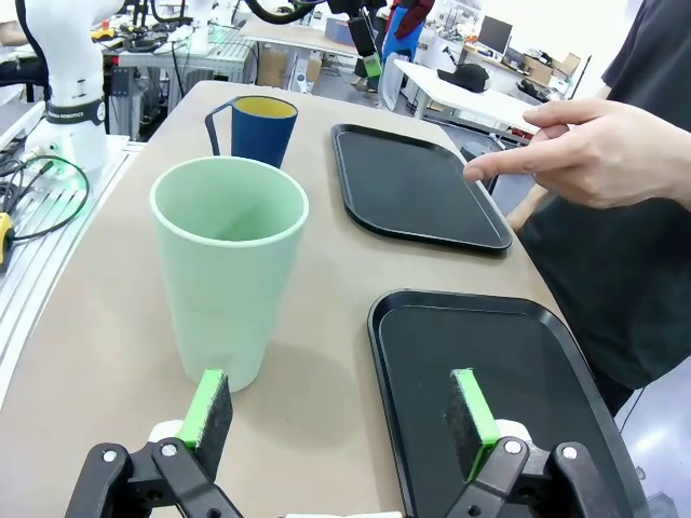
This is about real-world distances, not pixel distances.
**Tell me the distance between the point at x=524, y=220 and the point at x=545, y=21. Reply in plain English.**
The distance from the point at x=524, y=220 to the point at x=545, y=21 is 463.3 cm.

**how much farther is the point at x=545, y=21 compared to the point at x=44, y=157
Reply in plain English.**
Relative to the camera, the point at x=545, y=21 is deeper than the point at x=44, y=157 by 304.9 cm.

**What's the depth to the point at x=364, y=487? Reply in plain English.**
Judging by eye, the point at x=364, y=487 is 25.4 cm from the camera.

